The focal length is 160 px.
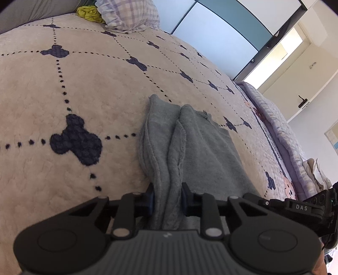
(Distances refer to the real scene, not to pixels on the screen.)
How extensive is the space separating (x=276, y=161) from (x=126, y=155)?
0.637 m

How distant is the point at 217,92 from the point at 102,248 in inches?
26.16

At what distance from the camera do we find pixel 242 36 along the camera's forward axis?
3.986ft

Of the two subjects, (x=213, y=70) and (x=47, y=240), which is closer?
(x=47, y=240)

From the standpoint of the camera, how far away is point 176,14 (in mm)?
1134

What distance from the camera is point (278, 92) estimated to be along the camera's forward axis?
191.6 cm

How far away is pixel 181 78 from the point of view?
1.462 feet

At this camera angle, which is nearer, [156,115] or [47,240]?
[47,240]

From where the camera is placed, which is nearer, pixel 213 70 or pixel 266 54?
pixel 213 70

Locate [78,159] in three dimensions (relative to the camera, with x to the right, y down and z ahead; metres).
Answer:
(-0.086, 0.010, 0.137)

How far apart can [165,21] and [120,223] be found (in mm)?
1726

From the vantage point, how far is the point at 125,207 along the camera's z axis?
0.269 ft

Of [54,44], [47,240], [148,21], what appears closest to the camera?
[47,240]

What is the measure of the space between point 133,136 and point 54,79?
0.491 ft

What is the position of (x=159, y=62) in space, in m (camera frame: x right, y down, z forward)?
(-0.024, -0.267, 0.439)

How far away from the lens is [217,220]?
0.069m

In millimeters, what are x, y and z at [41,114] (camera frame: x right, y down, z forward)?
(-141, -38, 132)

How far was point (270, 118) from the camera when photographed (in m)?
0.793

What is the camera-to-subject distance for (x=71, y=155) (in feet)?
0.438

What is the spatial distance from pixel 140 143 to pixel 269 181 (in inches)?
15.59

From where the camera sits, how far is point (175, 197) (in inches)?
5.30

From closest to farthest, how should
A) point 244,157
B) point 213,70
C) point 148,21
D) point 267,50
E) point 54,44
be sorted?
point 54,44 → point 244,157 → point 148,21 → point 213,70 → point 267,50

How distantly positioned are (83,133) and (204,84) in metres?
0.534
